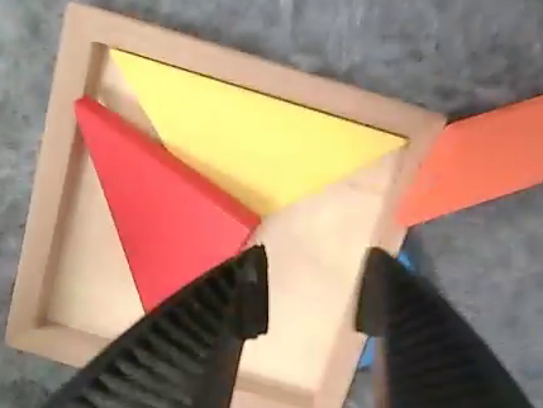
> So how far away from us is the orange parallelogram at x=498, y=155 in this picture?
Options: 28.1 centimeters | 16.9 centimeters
16.9 centimeters
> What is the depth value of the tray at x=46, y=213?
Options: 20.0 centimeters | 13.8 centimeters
20.0 centimeters
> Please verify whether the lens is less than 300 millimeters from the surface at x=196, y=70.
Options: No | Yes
Yes
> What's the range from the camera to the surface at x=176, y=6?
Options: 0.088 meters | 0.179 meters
0.179 meters
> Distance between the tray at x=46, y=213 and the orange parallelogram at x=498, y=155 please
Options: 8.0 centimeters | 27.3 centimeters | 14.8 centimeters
14.8 centimeters
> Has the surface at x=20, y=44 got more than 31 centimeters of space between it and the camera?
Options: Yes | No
No
